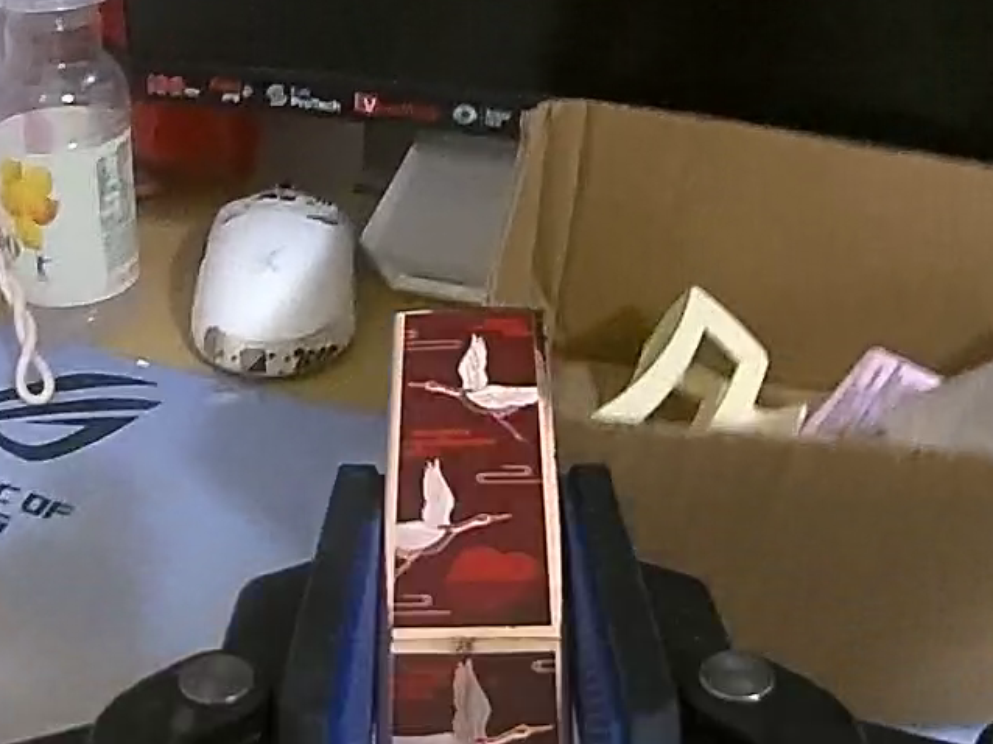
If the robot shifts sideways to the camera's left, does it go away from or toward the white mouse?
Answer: Toward.
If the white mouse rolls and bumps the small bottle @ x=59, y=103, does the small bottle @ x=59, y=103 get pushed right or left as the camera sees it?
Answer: Left.
